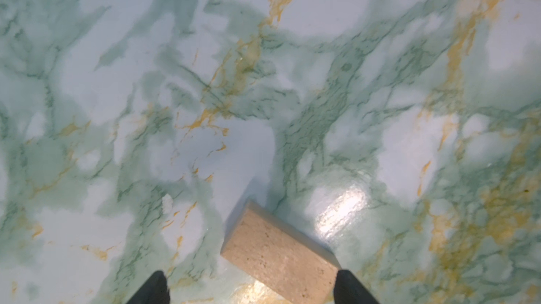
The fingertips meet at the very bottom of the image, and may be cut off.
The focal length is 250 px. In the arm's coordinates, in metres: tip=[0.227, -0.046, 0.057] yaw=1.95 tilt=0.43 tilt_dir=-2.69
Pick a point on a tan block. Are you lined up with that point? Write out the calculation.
Tan block: pixel (266, 247)
Spot straight below the gripper: (248, 246)
Error right in the picture ≈ 0.009 m
Error up in the picture ≈ -0.001 m
Picture right, in the arm's axes = (cos(yaw), sin(yaw)) = (cos(1.95), sin(1.95)) = (-0.370, 0.929)
Picture up, in the arm's axes = (-sin(yaw), cos(yaw)) = (-0.929, -0.370)
Move = error right × picture right + error up × picture up = 0.009 × (-0.370, 0.929) + (-0.001) × (-0.929, -0.370) = (-0.002, 0.009) m
New position = tip + move = (0.227, -0.046) + (-0.002, 0.009) = (0.225, -0.037) m
Length of the move = √((-0.002)² + 0.009²) = 0.009 m
Lined up (within 0.02 m)? 0.009 < 0.02, so yes
